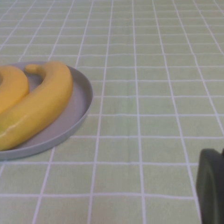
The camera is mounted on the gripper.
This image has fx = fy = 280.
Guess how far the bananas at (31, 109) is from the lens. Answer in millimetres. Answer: ~308 millimetres
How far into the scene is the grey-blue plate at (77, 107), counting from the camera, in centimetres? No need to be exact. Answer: ~37 centimetres
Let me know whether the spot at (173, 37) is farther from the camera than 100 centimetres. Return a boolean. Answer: False
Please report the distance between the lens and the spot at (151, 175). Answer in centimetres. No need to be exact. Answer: ~29 centimetres
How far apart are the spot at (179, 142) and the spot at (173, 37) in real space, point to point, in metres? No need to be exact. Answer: ~0.27 metres
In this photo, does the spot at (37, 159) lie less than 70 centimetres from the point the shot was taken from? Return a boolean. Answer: True
